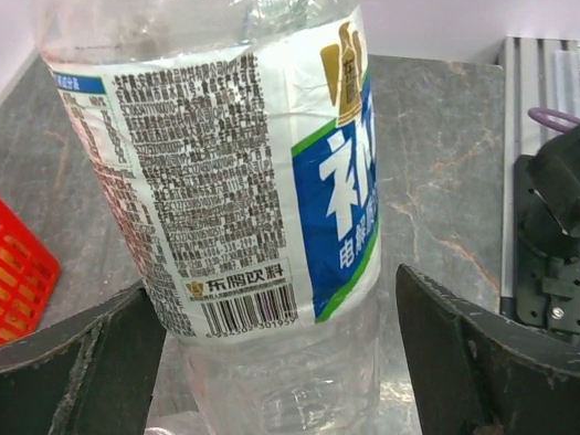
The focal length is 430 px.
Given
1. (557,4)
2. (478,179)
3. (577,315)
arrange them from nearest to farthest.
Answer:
(577,315)
(478,179)
(557,4)

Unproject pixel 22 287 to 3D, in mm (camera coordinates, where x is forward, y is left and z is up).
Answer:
(420, 263, -69)

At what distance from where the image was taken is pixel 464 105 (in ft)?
1.808

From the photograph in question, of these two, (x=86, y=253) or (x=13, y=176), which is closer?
(x=86, y=253)

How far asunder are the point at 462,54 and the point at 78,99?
0.668 m

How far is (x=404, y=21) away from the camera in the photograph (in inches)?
23.59

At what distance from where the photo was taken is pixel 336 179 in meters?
0.086

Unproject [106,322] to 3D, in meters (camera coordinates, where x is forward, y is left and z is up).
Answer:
(0.098, 0.042, -0.024)

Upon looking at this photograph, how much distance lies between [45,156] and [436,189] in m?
0.507

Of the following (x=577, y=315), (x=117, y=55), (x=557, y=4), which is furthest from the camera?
(x=557, y=4)

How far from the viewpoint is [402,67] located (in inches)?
23.42

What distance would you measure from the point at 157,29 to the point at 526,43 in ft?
2.172

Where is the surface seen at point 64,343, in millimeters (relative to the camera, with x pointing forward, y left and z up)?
(84, 45, -25)

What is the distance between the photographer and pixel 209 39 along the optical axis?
2.60 inches

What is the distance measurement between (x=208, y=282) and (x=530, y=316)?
0.404m

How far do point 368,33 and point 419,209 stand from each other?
0.959 feet

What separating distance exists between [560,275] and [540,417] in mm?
418

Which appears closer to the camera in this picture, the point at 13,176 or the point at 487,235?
the point at 487,235

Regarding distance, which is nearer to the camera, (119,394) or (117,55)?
(117,55)

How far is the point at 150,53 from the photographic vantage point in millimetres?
65

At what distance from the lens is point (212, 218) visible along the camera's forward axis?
0.082 meters

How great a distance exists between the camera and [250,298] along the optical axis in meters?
0.095

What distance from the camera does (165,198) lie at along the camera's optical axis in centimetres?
8.0
